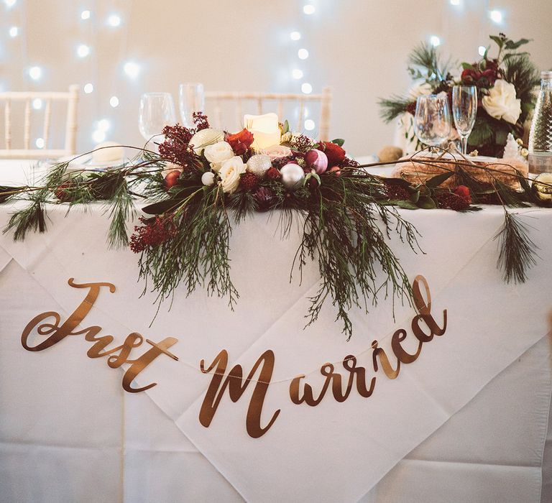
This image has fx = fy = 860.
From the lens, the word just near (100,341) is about 7 feet away.
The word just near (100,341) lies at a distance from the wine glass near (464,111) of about 4 feet.
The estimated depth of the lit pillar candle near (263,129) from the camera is 7 feet.
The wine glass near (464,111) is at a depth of 8 feet.
